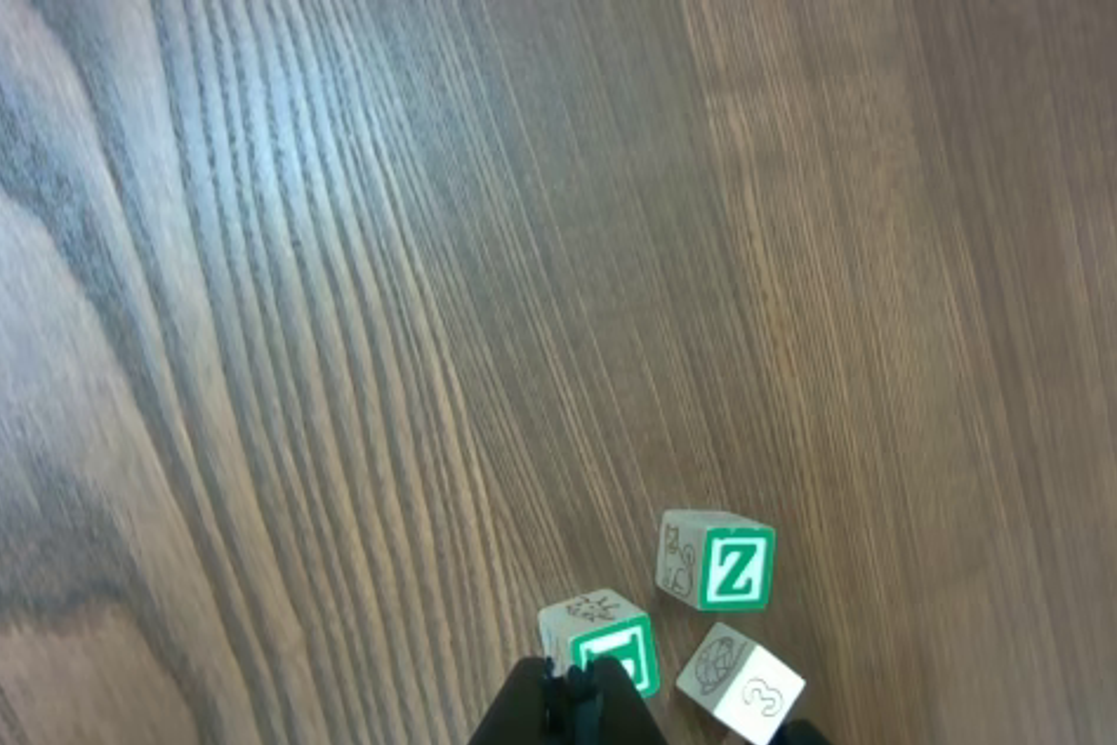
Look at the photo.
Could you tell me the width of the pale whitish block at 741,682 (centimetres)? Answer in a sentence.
The physical width of the pale whitish block at 741,682 comes out to 3.8 centimetres.
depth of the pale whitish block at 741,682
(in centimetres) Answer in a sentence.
Looking through the camera, the pale whitish block at 741,682 is about 27.3 centimetres away.
